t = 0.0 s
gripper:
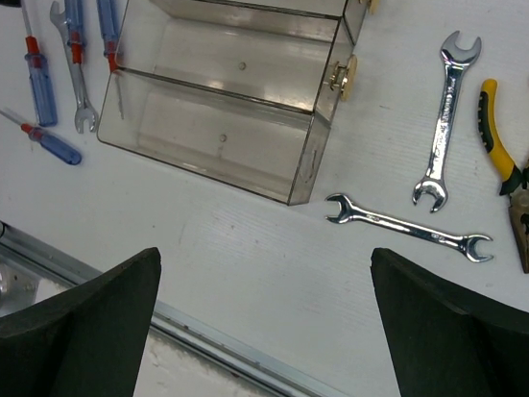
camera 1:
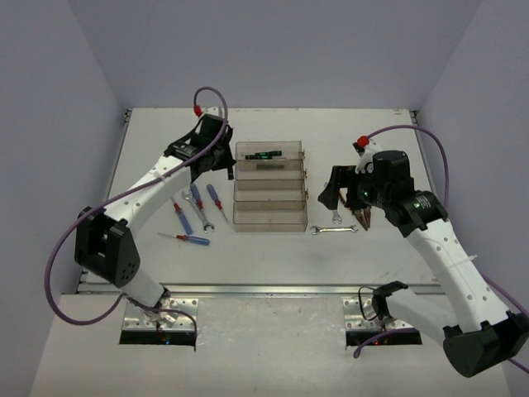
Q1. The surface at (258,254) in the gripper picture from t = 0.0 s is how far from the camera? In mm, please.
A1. 391mm.

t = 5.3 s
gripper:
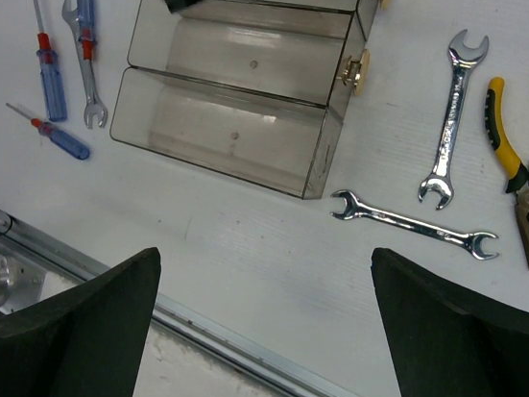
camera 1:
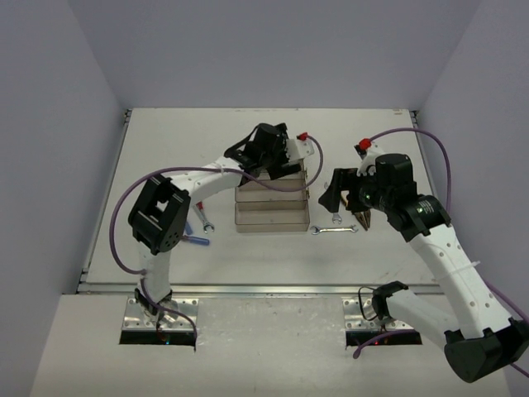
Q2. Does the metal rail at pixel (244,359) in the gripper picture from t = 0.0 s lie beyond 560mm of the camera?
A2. Nope.

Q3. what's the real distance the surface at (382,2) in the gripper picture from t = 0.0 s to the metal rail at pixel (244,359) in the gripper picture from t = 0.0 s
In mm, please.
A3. 377mm.

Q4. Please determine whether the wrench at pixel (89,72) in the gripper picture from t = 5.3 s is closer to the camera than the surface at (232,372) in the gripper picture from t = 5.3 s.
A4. Nope.

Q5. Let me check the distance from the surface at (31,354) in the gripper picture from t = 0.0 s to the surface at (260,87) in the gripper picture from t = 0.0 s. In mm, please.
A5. 352mm.

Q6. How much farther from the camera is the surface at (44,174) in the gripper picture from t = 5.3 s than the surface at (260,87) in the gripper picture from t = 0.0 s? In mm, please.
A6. 127mm.

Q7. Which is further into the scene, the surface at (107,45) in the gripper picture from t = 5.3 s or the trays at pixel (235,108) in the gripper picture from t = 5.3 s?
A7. The surface at (107,45) in the gripper picture from t = 5.3 s.

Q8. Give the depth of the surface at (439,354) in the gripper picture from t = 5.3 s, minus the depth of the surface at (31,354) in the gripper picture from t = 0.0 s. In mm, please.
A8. 20mm.

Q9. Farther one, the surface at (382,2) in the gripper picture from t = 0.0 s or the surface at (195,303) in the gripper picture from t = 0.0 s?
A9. The surface at (195,303) in the gripper picture from t = 0.0 s.

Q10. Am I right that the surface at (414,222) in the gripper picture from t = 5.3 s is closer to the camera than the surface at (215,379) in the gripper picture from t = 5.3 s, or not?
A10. Yep.

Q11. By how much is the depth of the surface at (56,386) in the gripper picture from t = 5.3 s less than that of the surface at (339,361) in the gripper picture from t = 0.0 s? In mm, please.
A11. 283mm.

